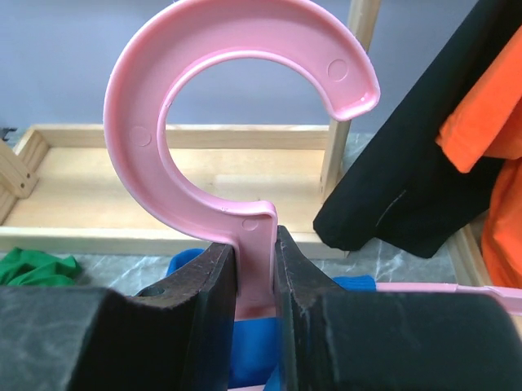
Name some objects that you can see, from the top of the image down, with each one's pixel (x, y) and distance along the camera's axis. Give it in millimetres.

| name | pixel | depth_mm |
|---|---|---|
| orange garment | [488, 121] | 239 |
| black garment | [401, 191] | 376 |
| wooden clothes rack | [61, 191] | 559 |
| green cloth | [19, 267] | 405 |

